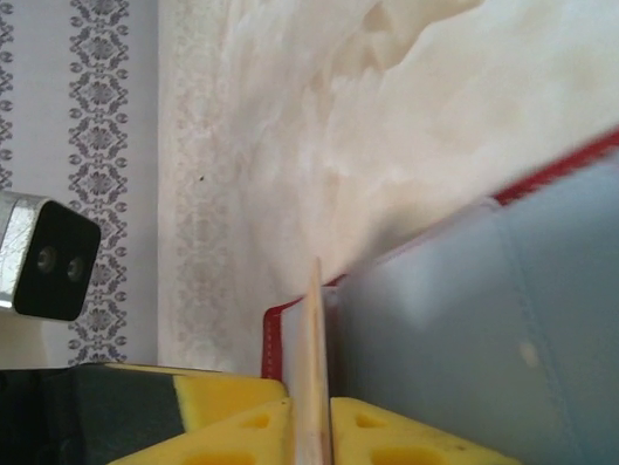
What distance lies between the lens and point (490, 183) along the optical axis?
0.283ft

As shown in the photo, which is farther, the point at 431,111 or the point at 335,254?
the point at 335,254

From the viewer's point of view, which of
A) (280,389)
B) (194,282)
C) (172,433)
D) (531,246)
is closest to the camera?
(531,246)

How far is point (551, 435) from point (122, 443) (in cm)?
11.8

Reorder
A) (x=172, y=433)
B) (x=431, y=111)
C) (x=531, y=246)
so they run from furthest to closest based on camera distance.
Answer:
(x=172, y=433)
(x=431, y=111)
(x=531, y=246)

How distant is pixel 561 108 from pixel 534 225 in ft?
0.064

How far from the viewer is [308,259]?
6.35 inches

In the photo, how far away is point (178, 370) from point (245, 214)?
9.7 centimetres

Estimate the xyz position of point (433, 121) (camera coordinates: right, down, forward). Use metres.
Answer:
(0.027, -0.024, 0.102)

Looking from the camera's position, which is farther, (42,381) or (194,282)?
(194,282)

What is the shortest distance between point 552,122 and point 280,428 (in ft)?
0.220

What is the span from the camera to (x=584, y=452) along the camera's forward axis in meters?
0.060

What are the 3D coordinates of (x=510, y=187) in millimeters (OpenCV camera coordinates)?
(36, -8, 82)

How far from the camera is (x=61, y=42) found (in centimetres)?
59.5

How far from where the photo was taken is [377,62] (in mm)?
123

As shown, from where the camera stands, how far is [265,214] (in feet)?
0.671

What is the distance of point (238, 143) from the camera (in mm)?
246

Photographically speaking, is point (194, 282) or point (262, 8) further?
point (194, 282)

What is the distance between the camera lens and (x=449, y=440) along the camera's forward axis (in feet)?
0.231

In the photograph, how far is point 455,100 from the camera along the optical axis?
3.75 inches

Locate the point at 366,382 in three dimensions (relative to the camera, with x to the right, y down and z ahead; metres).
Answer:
(0.014, 0.037, 0.111)

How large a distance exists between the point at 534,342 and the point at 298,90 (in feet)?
0.425

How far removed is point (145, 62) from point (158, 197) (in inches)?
7.81
